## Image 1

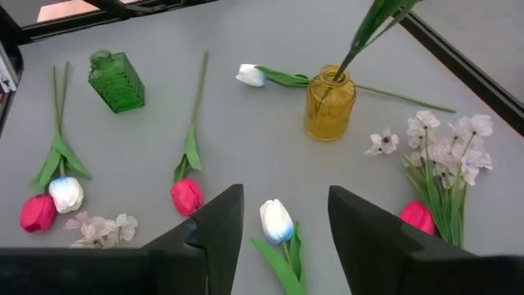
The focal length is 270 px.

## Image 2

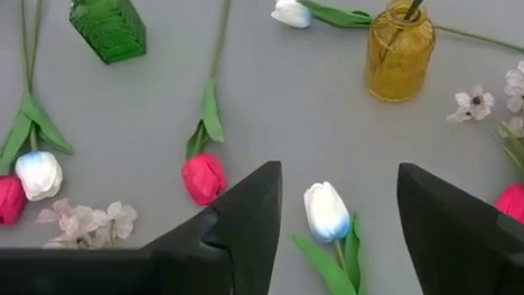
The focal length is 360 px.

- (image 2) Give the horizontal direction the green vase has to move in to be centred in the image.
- Right
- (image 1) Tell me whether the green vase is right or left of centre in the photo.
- Left
